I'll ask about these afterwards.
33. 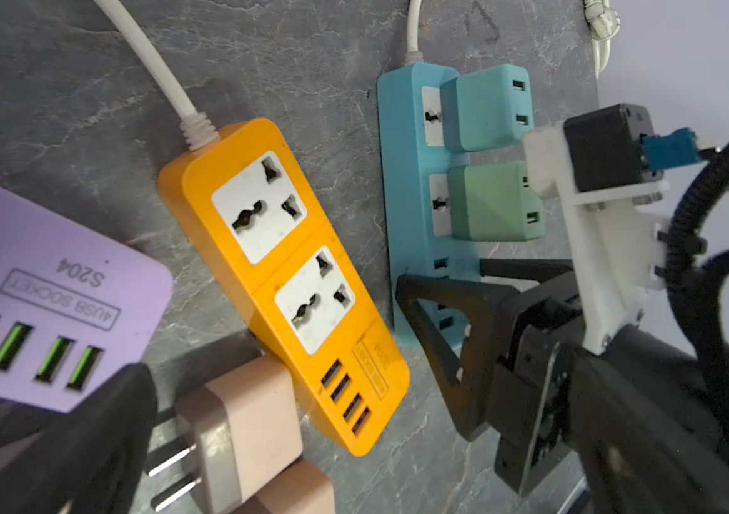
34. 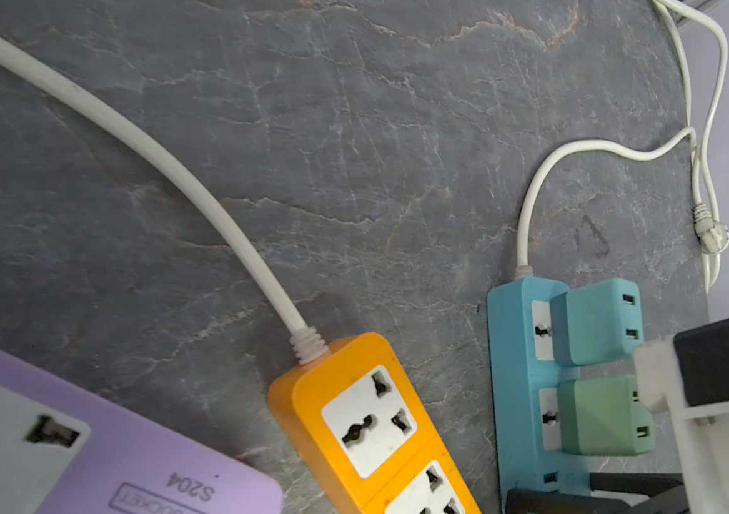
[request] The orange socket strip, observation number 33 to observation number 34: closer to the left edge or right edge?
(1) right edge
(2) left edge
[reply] 1
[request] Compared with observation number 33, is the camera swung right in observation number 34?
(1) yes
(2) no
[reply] 2
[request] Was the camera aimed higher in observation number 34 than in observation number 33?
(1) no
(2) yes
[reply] 2
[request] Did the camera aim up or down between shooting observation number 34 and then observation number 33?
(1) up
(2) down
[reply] 2
